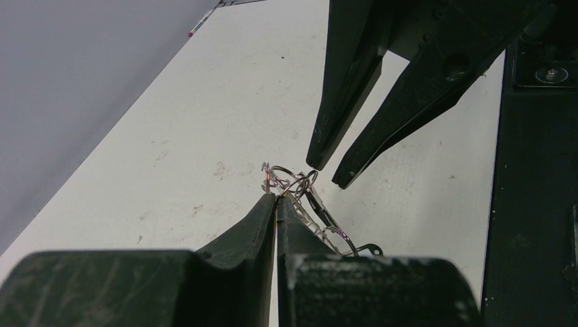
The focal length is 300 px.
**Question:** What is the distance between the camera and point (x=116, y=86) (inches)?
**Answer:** About 27.1 in.

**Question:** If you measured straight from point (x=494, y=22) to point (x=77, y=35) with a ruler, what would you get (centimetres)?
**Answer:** My estimate is 74.5 cm.

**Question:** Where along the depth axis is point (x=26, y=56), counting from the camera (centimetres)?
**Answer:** Estimated at 53.3 cm.

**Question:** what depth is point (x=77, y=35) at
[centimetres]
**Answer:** I'd estimate 59.7 cm.

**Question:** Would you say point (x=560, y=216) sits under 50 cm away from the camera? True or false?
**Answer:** True.

